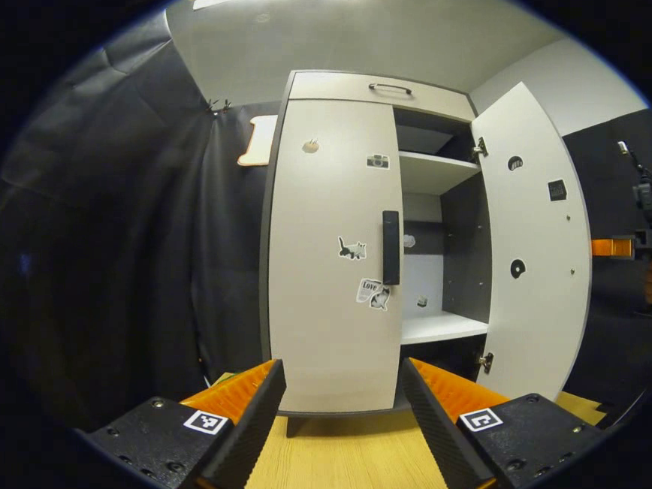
Prompt: How far away from the viewer does the spot at pixel x=389, y=272 sit? I need it in mm.
Response: Approx. 386 mm

Prompt: What's the camera depth reading for the black vertical handle? I need it in mm.
Response: Approx. 389 mm

Prompt: Find the distance between the spot at pixel x=195, y=187 and the camera. I need it in mm.
Response: Approx. 836 mm

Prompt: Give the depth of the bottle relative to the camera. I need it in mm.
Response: Bottle not found

